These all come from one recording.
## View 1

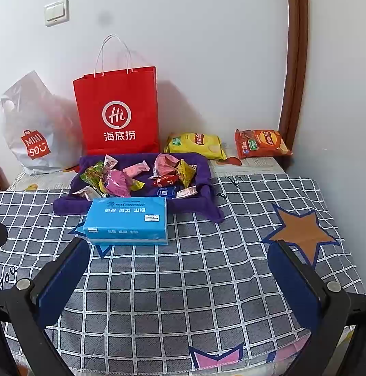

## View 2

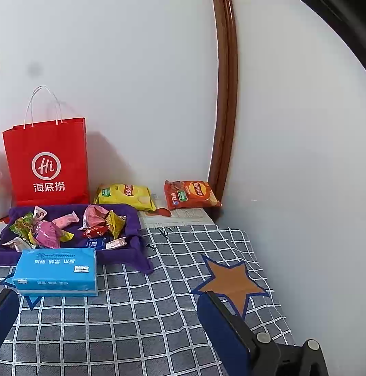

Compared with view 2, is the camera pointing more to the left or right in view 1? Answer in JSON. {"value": "left"}
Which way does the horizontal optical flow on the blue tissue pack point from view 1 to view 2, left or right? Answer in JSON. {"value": "left"}
